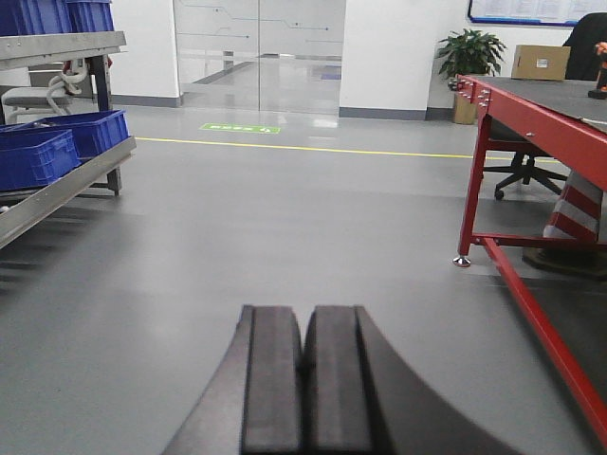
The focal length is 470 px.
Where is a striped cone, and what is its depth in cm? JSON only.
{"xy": [576, 215], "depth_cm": 203.6}
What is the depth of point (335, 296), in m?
1.826
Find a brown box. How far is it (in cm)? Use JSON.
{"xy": [536, 62], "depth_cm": 218.5}
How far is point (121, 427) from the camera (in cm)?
122.6
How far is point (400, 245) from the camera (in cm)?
225.7
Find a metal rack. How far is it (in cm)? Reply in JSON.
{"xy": [36, 49], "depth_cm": 169.3}
